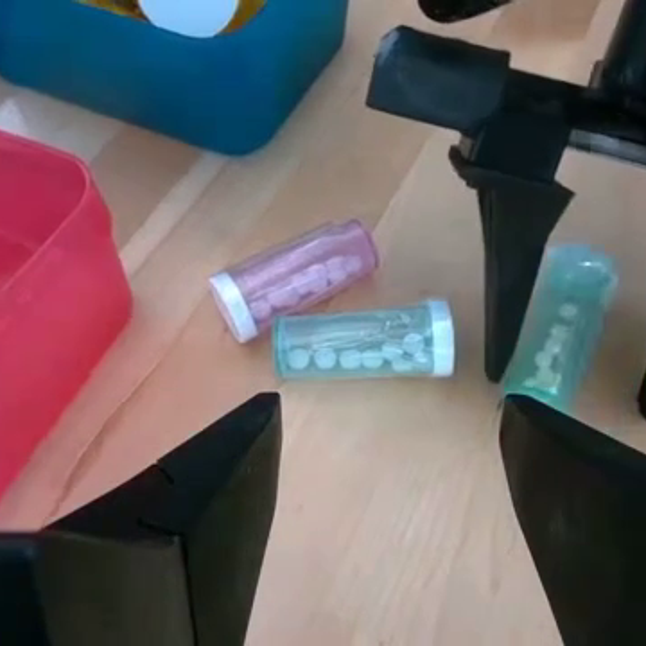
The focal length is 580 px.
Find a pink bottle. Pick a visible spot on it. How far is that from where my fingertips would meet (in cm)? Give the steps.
Where the fingertips would meet: at (390, 431), depth ≈ 11.0 cm
Pink bottle: at (305, 270), depth ≈ 22.0 cm
Ahead = object depth − fingertip depth = 22.0 − 11.0 = 11.0 cm
Right of the fingertips ≈ -2.2 cm
Down from the fingertips ≈ -4.2 cm
Total distance = √(ahead² + right² + down²) = √(11.0² + (-2.2)² + (-4.2)²) = 12.0 cm
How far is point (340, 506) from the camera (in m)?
0.196
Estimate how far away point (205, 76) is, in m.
0.237
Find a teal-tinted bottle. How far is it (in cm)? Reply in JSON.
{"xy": [576, 280], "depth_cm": 22.4}
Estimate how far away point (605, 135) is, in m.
0.165
